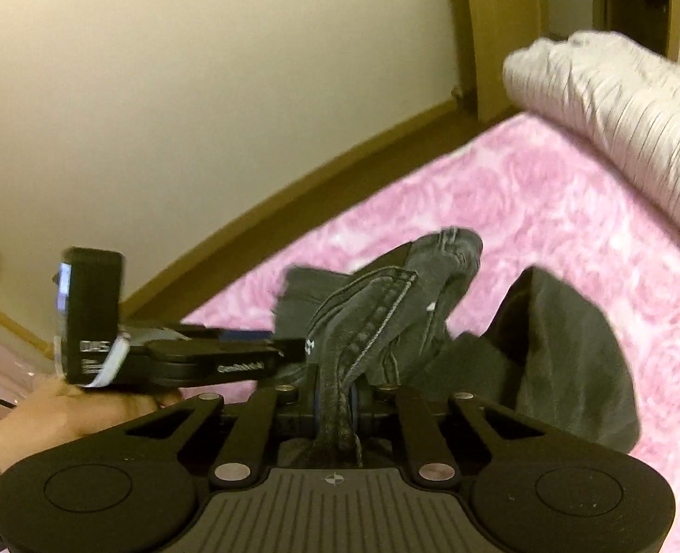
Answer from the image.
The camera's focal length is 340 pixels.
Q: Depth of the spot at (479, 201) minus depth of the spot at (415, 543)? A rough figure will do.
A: 400 mm
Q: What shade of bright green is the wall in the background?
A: The wall is not bright green; it is a pale beige or cream colour.
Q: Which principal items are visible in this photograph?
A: Dark grey jeans, pink floral bedding, a white quilted item, a hand and black gripper devices
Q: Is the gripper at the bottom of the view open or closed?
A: The gripper appears to be closed on a piece of fabric.
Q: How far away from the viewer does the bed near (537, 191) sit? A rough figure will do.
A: 436 mm
